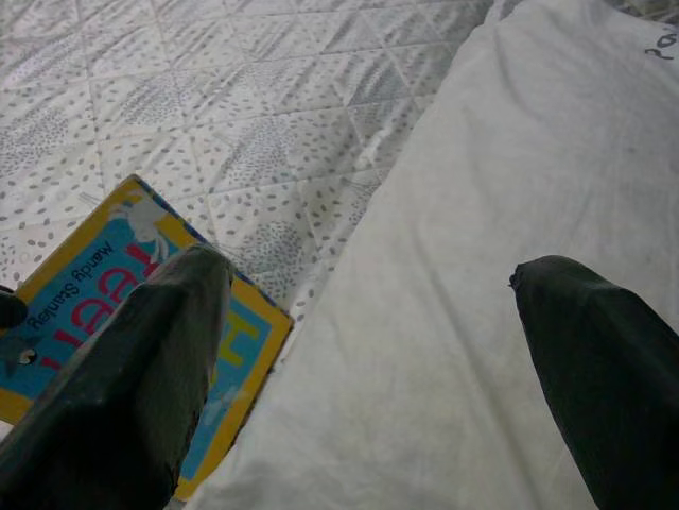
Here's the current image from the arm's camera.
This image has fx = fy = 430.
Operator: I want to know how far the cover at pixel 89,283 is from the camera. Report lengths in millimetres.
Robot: 285 mm
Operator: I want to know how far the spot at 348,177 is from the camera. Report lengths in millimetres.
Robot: 494 mm
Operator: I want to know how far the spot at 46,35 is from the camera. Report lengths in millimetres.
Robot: 563 mm
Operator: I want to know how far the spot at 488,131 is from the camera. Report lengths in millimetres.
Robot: 340 mm
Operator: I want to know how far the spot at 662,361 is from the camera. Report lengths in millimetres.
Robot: 61 mm
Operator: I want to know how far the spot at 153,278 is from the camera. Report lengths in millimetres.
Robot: 79 mm
